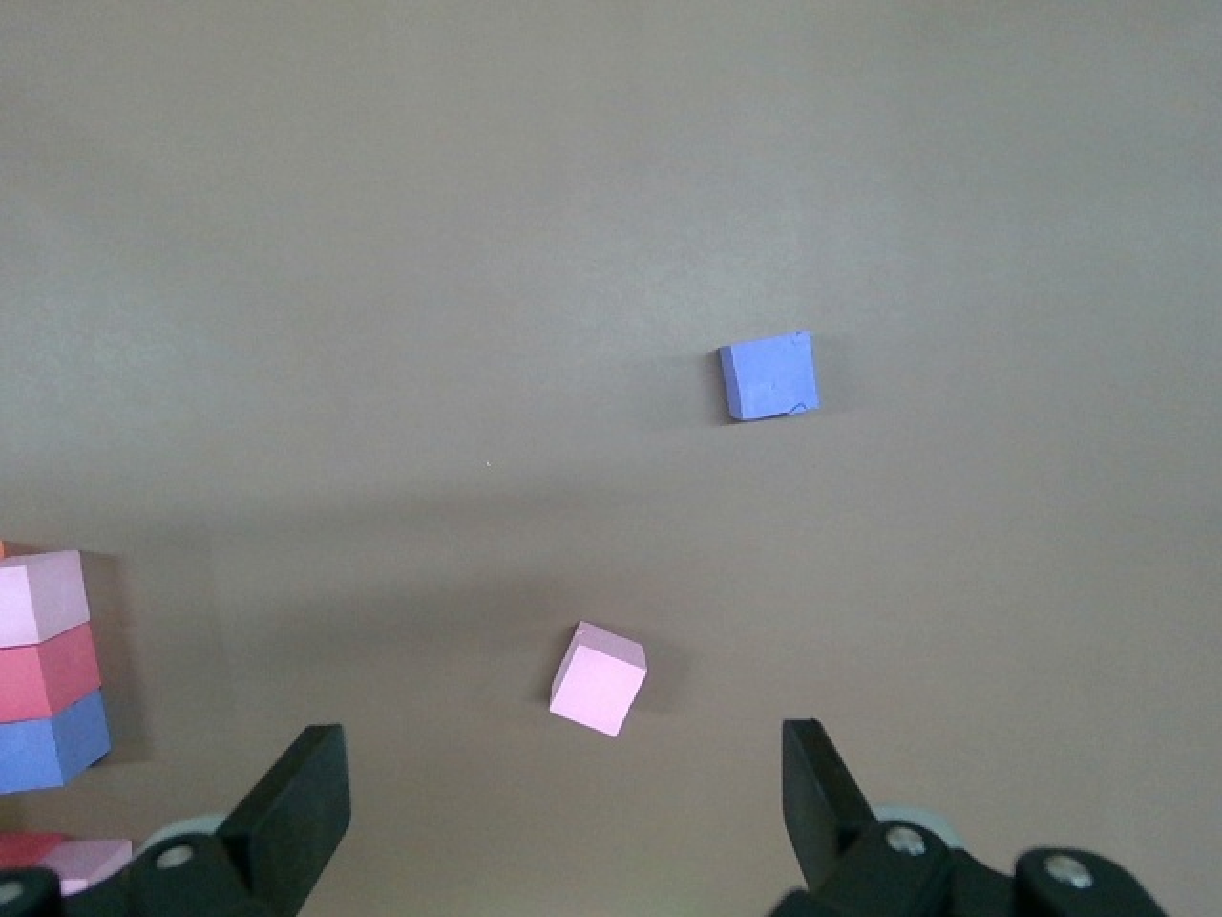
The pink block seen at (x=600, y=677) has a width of 6.4 cm.
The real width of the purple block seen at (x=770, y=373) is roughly 6.6 cm.
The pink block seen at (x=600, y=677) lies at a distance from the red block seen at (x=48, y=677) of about 43.9 cm.
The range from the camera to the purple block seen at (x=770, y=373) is 56.2 cm.
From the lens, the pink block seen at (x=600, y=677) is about 58.6 cm away.
